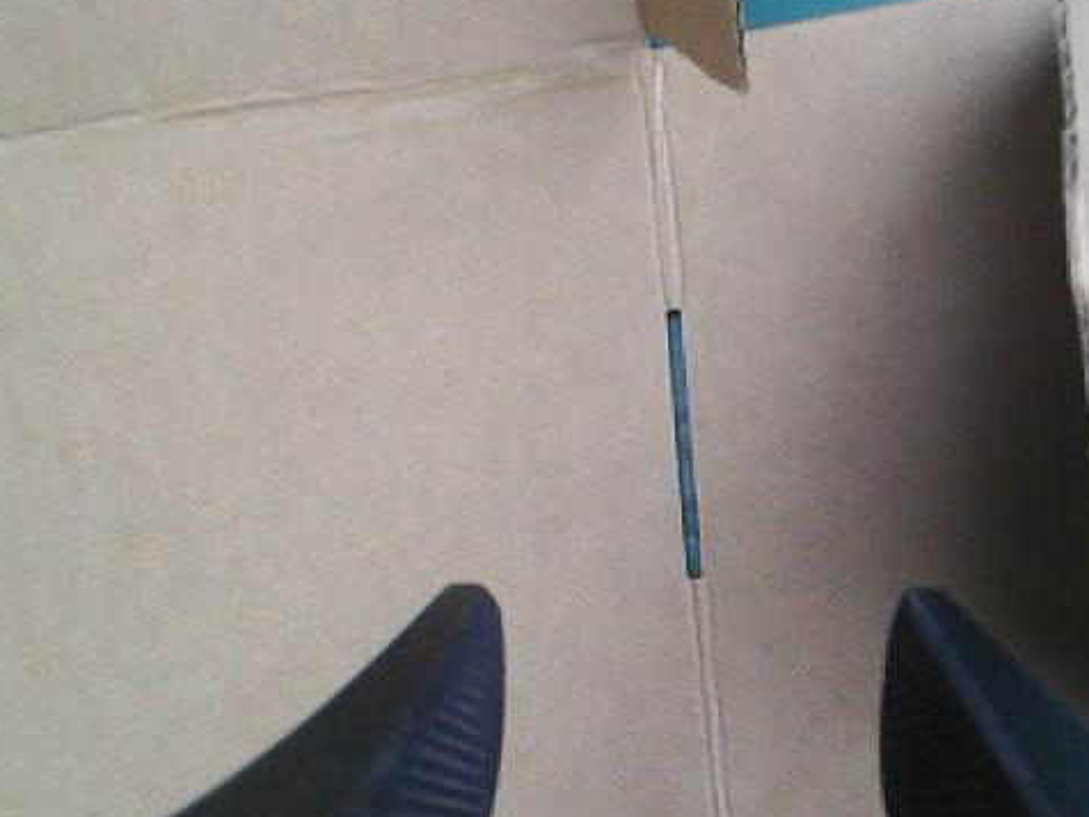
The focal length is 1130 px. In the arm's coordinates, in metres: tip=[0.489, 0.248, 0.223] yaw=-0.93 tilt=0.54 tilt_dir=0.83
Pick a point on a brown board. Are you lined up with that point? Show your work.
Brown board: pixel (293, 335)
Going straight down, the gripper lands at: (744, 615)
Offset right in the picture: about -0.108 m
Offset up in the picture: about 0.063 m
Picture right, in the arm's axes = (cos(yaw), sin(yaw)) = (cos(-0.93), sin(-0.93)) = (0.598, -0.802)
Picture up, in the arm's axes = (-sin(yaw), cos(yaw)) = (0.802, 0.598)
Move = offset right * picture right + offset up * picture up = -0.108 * (0.598, -0.802) + 0.063 * (0.802, 0.598) = (-0.014, 0.124) m
New position = tip + move = (0.489, 0.248) + (-0.014, 0.124) = (0.475, 0.372) m
Length of the move = sqrt((-0.014)^2 + 0.124^2) = 0.125 m
Lined up (within 0.02 m)? 0.125 >= 0.02, so no
